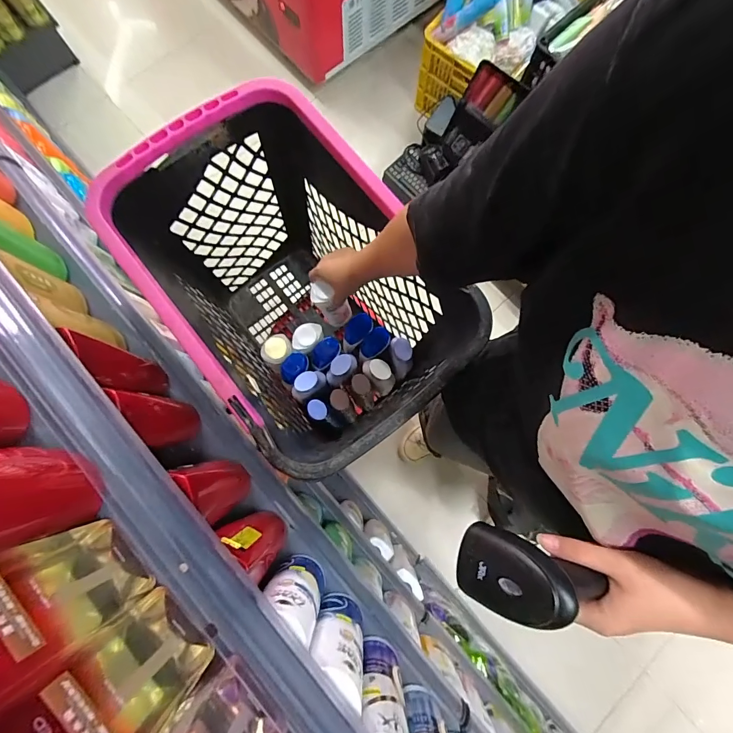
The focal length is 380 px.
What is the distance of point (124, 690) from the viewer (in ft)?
0.688

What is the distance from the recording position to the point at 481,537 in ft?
1.083

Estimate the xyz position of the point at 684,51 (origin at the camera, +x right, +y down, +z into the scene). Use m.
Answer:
(0.130, -0.128, 0.155)

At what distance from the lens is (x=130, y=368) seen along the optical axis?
0.546 metres

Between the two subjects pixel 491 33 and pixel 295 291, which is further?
pixel 491 33

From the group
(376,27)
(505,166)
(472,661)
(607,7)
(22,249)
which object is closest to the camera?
(505,166)

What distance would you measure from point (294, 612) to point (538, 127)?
480mm

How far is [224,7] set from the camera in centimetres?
159.7

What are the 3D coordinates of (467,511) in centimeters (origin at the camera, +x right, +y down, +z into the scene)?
(35.7, 51.2, 134.3)

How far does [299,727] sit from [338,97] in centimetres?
175.8

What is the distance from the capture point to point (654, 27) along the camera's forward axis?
15.9 cm

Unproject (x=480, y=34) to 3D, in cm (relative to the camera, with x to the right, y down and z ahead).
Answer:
(38.9, -113.1, 129.8)

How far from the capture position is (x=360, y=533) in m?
0.953

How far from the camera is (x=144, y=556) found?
0.263m

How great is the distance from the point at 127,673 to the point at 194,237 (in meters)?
0.711

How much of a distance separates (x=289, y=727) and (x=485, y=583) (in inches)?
6.79

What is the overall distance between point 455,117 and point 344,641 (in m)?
1.423

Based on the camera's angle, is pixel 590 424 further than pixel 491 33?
No

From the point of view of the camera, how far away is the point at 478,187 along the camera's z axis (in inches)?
11.54

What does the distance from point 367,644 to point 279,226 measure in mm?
824

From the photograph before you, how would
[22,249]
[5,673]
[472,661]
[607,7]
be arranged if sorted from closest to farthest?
[5,673]
[22,249]
[472,661]
[607,7]

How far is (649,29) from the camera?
16.1 centimetres

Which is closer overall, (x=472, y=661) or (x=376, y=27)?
(x=472, y=661)
